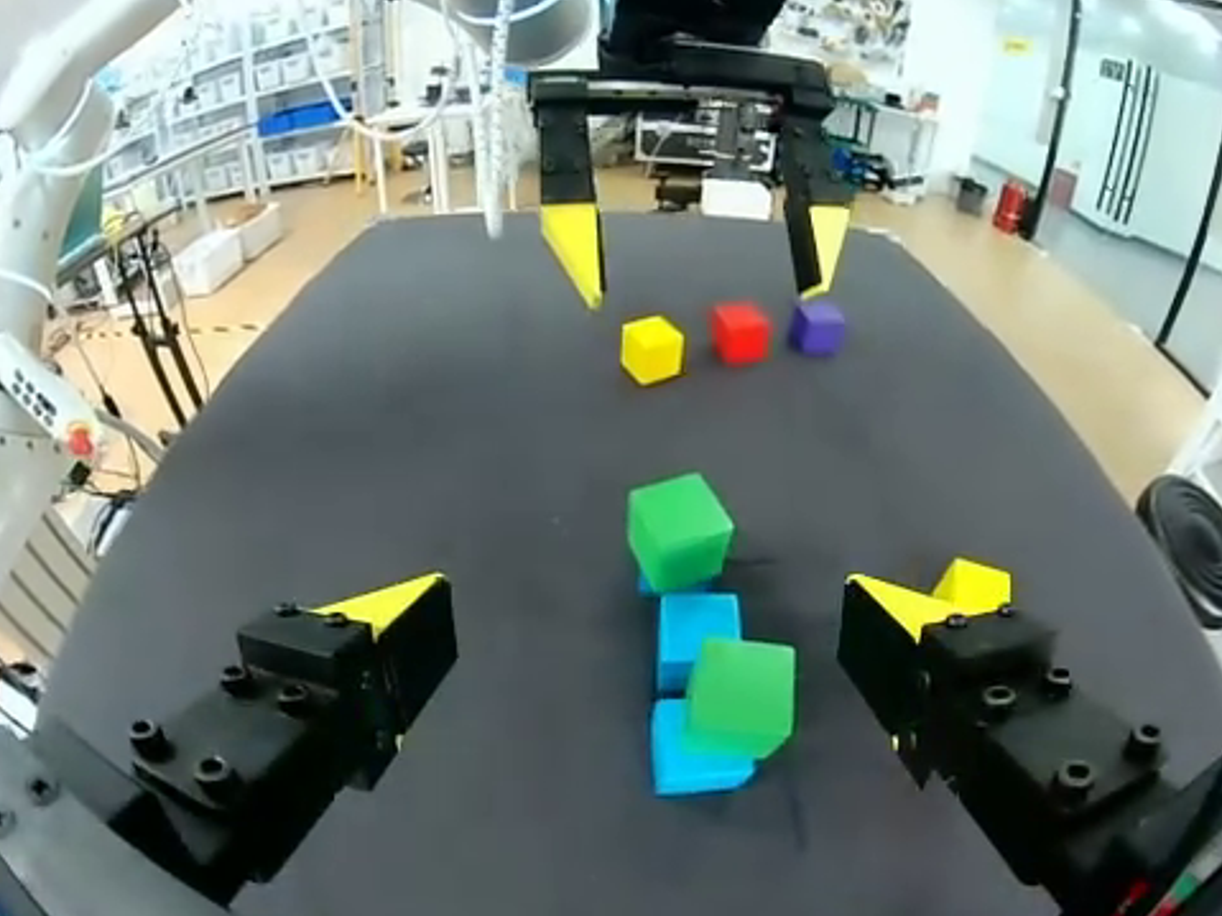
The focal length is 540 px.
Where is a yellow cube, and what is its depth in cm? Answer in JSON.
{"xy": [654, 348], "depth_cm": 34.5}
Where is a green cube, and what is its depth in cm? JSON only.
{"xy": [682, 529], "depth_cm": 18.7}
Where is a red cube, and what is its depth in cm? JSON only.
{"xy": [738, 322], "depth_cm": 37.2}
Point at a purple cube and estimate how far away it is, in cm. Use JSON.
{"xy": [817, 322], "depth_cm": 38.8}
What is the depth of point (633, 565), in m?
0.24
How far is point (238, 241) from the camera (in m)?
2.19
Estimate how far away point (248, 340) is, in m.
1.72
